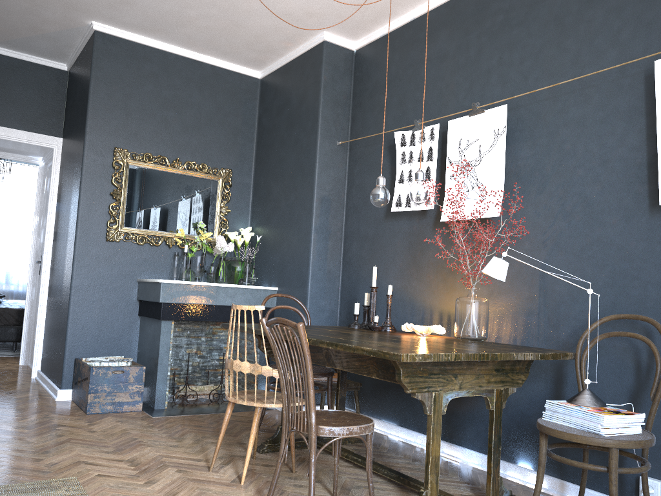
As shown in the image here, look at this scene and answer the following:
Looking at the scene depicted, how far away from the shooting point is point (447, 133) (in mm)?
3744

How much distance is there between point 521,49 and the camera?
3.31 m

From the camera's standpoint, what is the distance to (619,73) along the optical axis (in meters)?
2.80

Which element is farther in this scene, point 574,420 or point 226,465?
point 226,465

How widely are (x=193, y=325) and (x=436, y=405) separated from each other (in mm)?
3055

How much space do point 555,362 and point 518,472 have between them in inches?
24.6

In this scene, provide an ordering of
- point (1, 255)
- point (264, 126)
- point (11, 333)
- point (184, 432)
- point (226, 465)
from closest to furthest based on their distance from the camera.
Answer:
point (226, 465), point (184, 432), point (264, 126), point (11, 333), point (1, 255)

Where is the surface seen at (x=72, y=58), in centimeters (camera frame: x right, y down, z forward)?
(-239, -184, 531)

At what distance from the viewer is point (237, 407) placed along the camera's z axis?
451cm

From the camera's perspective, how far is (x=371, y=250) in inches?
169

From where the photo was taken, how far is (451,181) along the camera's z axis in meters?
3.54

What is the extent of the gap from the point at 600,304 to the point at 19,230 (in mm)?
9126

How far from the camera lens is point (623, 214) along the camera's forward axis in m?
2.72

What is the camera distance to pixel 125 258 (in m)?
4.71

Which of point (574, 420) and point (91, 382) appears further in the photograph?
point (91, 382)

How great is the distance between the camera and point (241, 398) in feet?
9.48

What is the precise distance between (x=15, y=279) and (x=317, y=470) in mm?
7999

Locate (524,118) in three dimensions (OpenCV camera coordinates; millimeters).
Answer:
(1100, -786, 3246)

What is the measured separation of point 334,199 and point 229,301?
3.84 ft

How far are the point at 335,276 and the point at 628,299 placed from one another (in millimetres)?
2322

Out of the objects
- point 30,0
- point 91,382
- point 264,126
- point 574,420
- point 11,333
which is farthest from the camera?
point 11,333

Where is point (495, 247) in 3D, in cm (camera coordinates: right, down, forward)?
(87, -5, 303)

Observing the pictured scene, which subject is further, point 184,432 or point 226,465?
point 184,432
